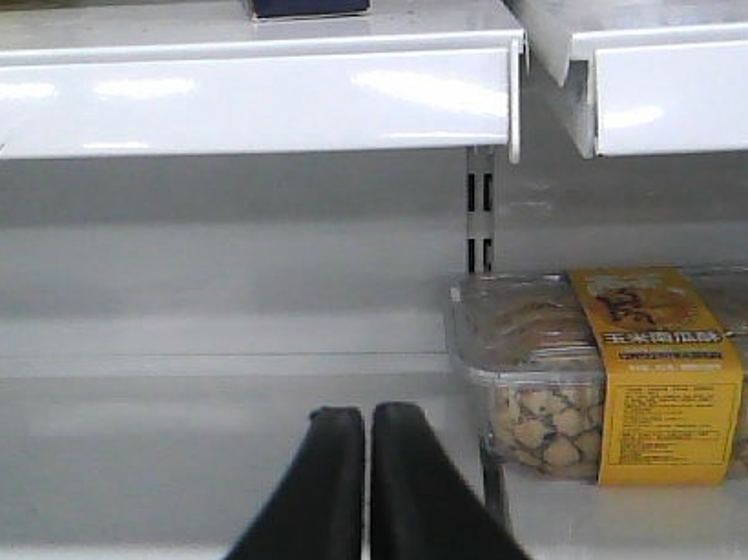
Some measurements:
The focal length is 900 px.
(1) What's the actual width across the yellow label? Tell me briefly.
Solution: 7.2 cm, roughly.
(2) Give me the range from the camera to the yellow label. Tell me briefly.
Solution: 49.8 cm from the camera.
